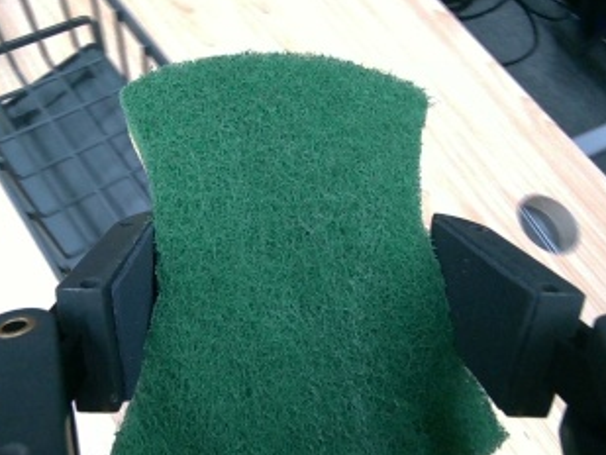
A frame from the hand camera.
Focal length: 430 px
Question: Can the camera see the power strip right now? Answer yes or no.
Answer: No

Question: What depth does the camera see the green scouring sponge seen at (287, 257) at? A rough figure will do. Don't guess: give "not visible" if it isn't shown.
Answer: 83mm

